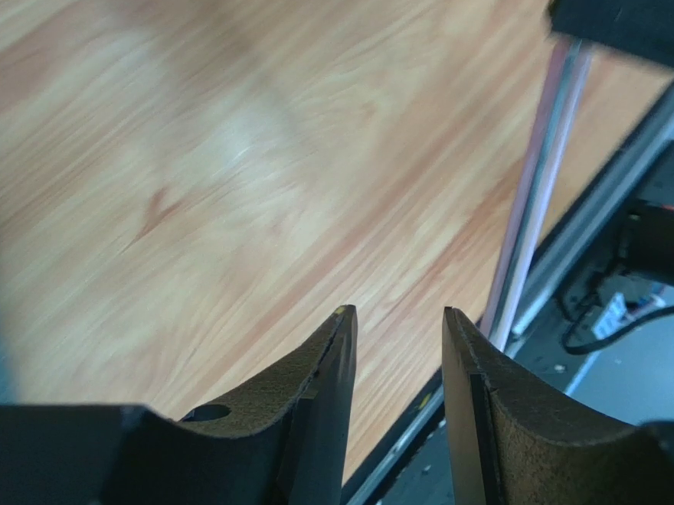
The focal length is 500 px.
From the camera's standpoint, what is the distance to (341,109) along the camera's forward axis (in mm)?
243

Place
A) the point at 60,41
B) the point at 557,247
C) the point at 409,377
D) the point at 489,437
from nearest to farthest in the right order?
the point at 489,437 → the point at 60,41 → the point at 409,377 → the point at 557,247

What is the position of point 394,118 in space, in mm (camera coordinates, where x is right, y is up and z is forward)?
(31, 70, 260)

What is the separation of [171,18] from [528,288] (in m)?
0.295

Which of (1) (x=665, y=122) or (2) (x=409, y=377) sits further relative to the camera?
(1) (x=665, y=122)

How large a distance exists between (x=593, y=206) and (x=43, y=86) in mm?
367

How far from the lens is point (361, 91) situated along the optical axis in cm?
24.6

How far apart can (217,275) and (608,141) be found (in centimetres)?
32.1

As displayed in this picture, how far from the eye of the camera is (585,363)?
0.437 metres

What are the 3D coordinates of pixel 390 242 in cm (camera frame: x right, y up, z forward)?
(3.1, 0.6, 28.1)

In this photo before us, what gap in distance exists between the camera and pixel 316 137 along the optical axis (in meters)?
0.240

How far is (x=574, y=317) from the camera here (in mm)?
397

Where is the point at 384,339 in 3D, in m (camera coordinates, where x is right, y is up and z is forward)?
(0.030, -0.053, 0.299)

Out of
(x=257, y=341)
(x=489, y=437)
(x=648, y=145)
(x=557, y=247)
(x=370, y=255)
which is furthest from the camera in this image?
(x=648, y=145)

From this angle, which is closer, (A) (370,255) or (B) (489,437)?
(B) (489,437)

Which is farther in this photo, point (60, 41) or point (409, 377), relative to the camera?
point (409, 377)

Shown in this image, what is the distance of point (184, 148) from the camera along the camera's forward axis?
8.31 inches

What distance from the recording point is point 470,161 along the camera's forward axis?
29.8cm

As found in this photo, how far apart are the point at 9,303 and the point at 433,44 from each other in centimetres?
22.2

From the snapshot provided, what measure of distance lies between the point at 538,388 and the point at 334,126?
0.604 feet

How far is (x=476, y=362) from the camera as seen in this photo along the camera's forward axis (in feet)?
0.320

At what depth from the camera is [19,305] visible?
7.74 inches

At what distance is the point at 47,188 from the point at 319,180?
0.111 m
